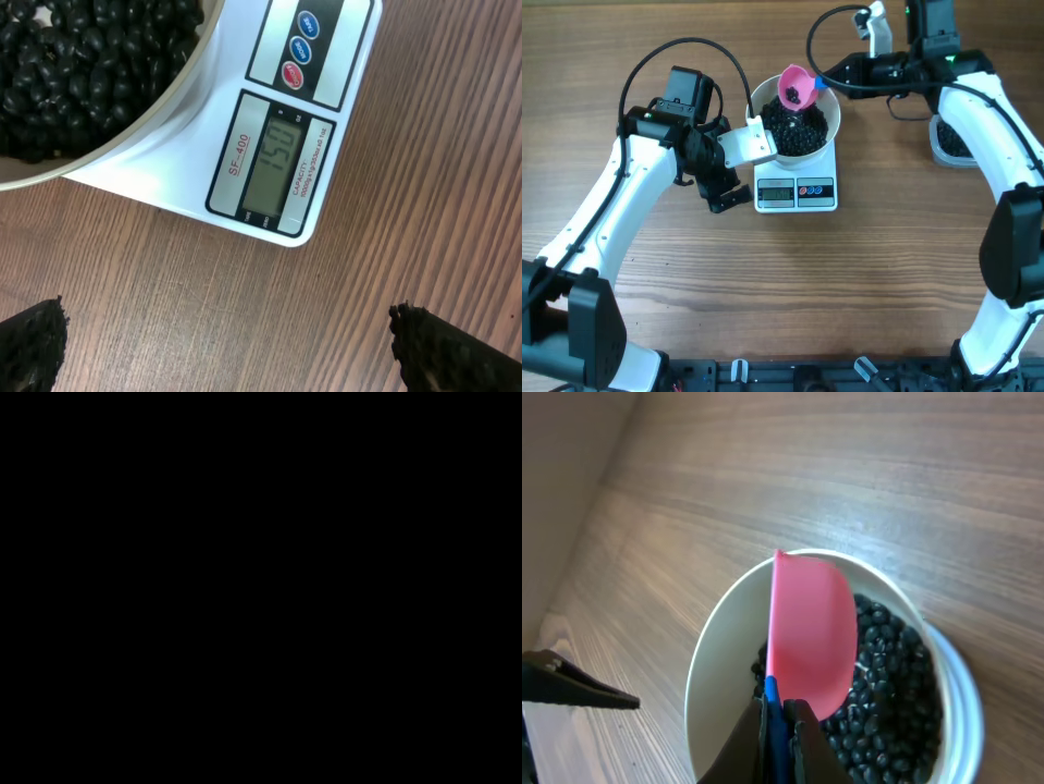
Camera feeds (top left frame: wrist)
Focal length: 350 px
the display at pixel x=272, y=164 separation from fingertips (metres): 0.110
